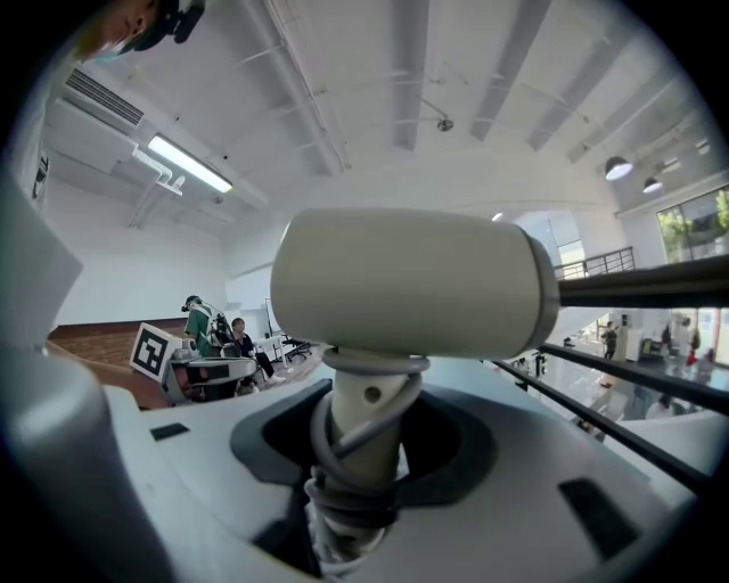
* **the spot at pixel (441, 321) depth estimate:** 3 in.
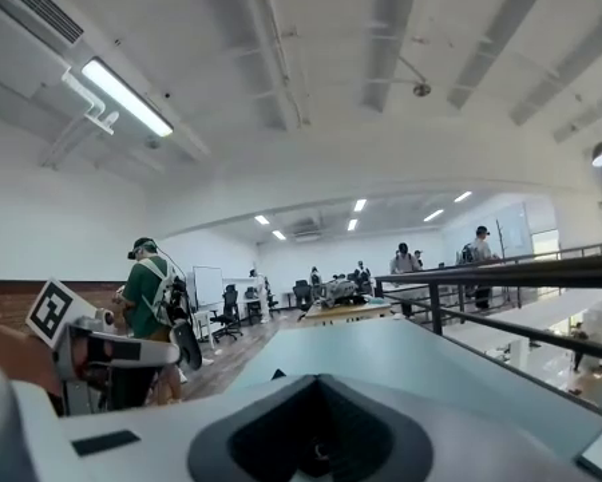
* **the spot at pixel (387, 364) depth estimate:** 21 in.
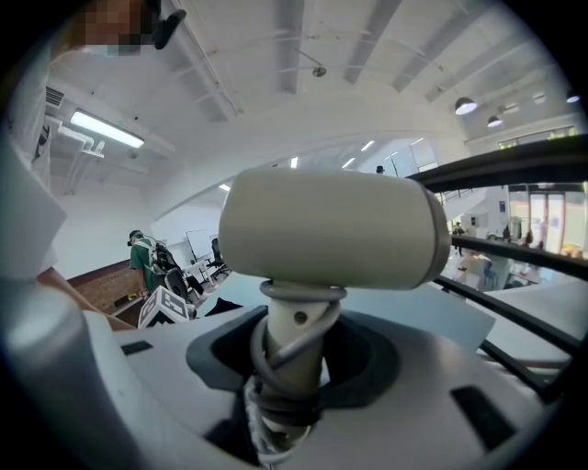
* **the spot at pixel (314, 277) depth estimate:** 3 in.
